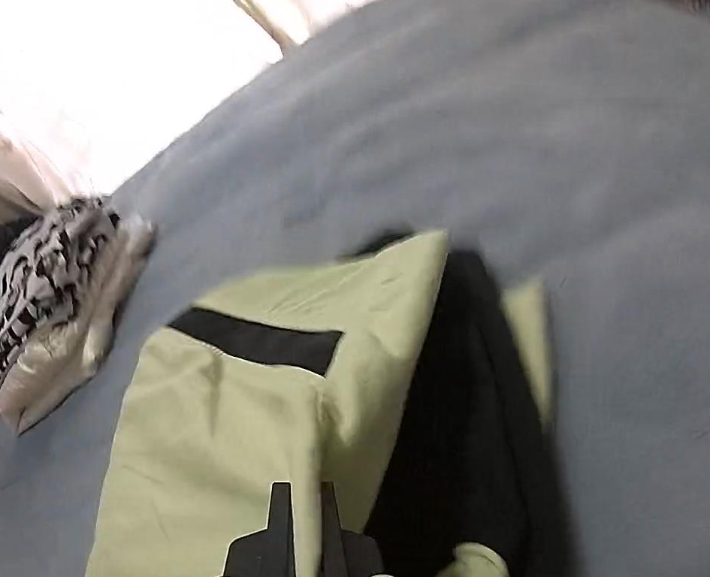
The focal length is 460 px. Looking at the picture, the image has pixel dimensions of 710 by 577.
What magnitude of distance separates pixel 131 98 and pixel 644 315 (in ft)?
5.475

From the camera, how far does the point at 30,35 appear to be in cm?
119.6

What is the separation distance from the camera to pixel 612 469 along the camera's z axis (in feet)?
0.555

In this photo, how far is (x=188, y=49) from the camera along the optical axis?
133.1cm

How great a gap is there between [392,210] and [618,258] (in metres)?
0.194

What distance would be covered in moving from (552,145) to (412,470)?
0.264 meters

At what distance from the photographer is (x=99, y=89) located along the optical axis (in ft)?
4.549

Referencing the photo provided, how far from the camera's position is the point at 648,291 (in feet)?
0.694

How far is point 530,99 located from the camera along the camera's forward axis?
0.382 meters

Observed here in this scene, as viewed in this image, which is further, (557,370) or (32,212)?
(32,212)

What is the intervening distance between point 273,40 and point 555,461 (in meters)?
1.474

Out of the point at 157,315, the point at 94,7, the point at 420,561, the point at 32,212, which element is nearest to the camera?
the point at 420,561

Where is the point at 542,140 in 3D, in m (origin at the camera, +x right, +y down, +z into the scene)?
(0.149, -0.121, 0.337)

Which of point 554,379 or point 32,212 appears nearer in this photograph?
point 554,379

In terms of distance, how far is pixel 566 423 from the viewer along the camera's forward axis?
19.4cm

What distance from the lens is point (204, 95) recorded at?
1431 mm

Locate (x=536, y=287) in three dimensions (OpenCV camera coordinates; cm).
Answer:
(10.3, -0.4, 25.2)

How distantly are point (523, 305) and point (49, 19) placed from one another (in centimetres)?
175.4

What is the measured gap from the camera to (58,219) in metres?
0.636

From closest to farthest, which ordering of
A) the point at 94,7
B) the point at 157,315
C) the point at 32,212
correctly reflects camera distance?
the point at 157,315 < the point at 94,7 < the point at 32,212

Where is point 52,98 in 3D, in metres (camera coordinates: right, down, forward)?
(-1.069, -0.772, 1.375)

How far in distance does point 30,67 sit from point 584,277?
184.7 centimetres
